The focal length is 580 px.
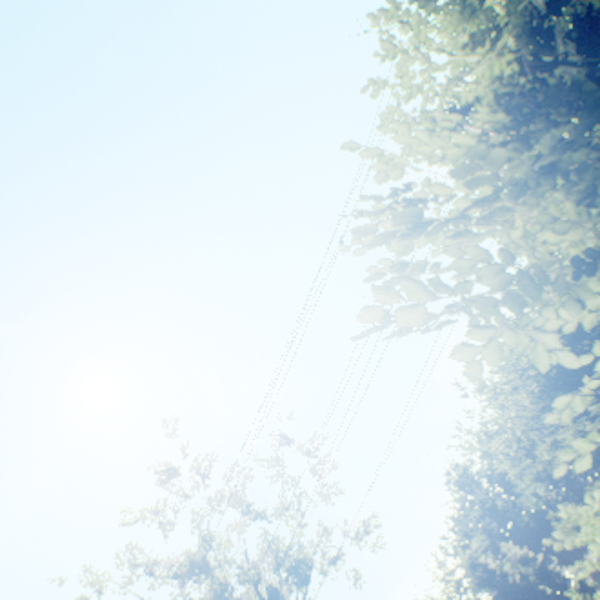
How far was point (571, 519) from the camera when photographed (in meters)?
1.75

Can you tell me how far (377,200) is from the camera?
2624 millimetres

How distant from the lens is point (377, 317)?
1392 millimetres

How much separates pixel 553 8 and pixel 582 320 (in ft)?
3.22

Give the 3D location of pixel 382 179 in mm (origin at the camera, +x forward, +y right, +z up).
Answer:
(1716, 226, 327)

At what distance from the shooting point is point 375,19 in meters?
2.19

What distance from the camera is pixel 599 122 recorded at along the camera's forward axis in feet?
6.71

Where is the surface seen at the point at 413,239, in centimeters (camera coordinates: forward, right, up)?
(148, 27, 14)

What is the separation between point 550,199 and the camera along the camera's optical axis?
5.15 ft

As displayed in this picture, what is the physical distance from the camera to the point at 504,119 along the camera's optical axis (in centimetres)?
198

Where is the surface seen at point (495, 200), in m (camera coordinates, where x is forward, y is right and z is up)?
(1.47, 0.46, 0.22)

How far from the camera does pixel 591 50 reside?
2.03 m

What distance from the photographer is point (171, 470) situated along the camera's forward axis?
27361 millimetres
